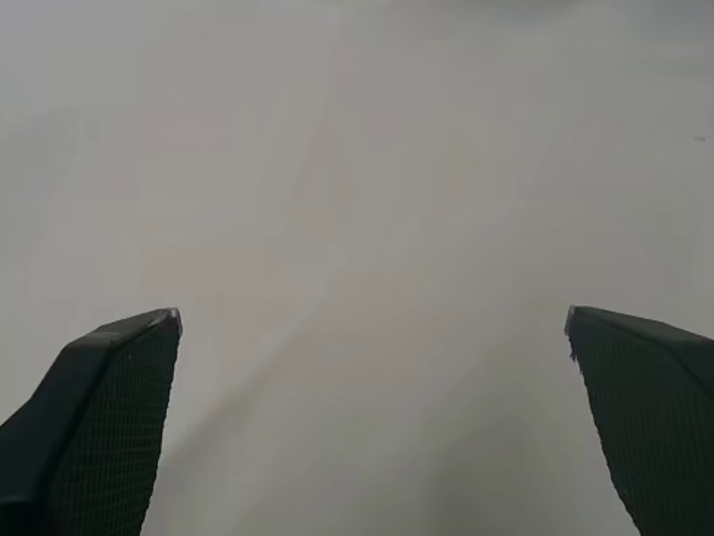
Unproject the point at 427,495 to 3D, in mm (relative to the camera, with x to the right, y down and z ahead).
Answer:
(15, 49, 127)

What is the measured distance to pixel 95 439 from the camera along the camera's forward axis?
0.211 ft

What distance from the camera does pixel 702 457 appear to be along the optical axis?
0.069 meters

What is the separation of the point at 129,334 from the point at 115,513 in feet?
0.075

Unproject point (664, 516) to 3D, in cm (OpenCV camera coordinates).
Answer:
(3.9, 3.2, 7.5)

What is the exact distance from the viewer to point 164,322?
0.092m

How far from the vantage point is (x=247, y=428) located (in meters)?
0.145

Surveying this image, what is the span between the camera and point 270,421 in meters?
0.148

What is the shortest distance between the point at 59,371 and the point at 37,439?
0.036ft

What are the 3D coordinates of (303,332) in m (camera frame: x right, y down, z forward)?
(-0.016, 0.020, 0.174)

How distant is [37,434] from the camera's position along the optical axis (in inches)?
2.35

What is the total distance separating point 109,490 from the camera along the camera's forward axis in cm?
6.7

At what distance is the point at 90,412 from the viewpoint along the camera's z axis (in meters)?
0.064

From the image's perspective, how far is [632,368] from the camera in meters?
0.084
